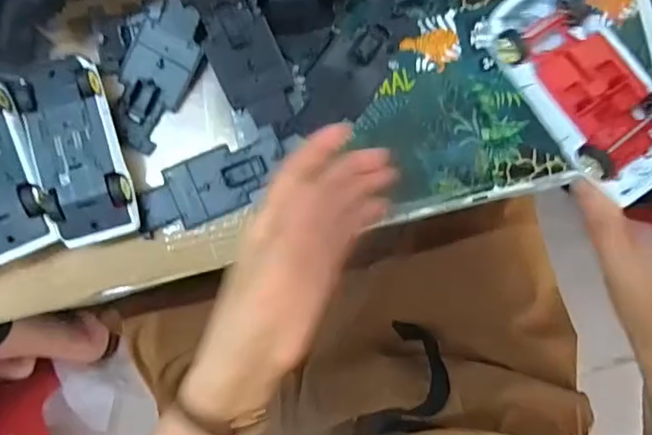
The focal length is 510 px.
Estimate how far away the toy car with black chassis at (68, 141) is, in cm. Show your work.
Endpoints: (51, 62), (104, 241)
True size ≈ 13.4 cm
Size in pixels = √((104 - 51)² + (241 - 62)²) = 187 px
Depth = focal length × true size / size in pixels = 510 × 13.4 / 187 = 36.5 cm
